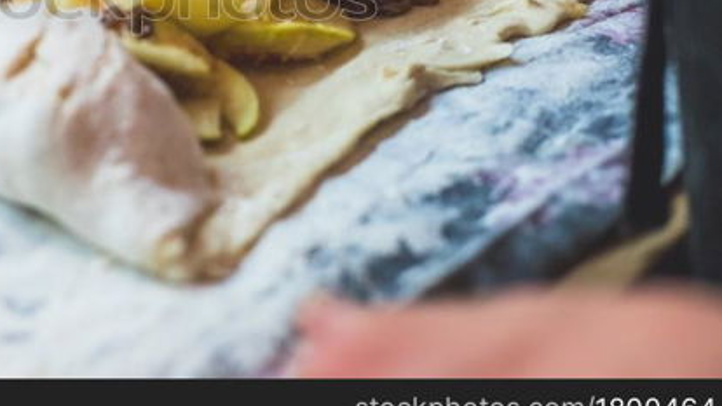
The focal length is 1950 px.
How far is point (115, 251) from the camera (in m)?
0.601
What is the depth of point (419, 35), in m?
0.697
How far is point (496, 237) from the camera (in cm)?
60.3
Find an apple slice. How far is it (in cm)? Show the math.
Position in the image: (281, 40)
Edges: (213, 46), (356, 35)
Apparent size = √((356 − 213)² + (46 − 35)²) = 143 px
Physical size ≈ 5.0 cm
Distance from the camera = focal length × physical size / apparent size = 1950 × 5.0 / 143 = 68.2 cm
